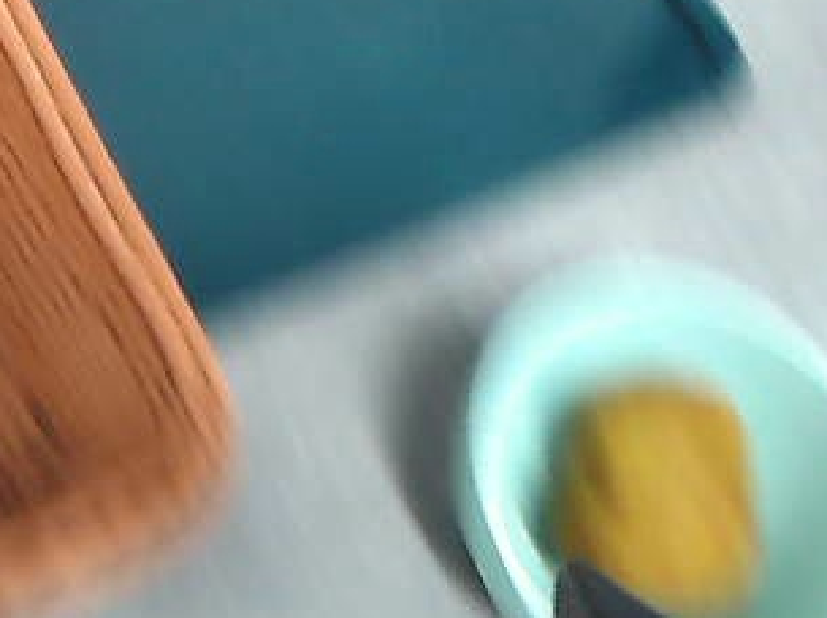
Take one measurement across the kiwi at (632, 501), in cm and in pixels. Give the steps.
True size ≈ 5.3 cm
Edge pixels: (557, 501), (755, 501)
Size in the image = 755 − 557 = 198 px
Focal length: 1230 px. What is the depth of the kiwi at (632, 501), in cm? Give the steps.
Distance from the camera = focal length × true size ÷ size in the image = 1230 × 5.3 ÷ 198 = 32.9 cm
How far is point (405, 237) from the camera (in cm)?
39.6
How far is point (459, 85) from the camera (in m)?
0.42
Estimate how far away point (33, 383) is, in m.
0.34
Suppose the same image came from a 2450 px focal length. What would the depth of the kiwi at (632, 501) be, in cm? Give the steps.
Distance from the camera = focal length × true size ÷ size in the image = 2450 × 5.3 ÷ 198 = 65.6 cm
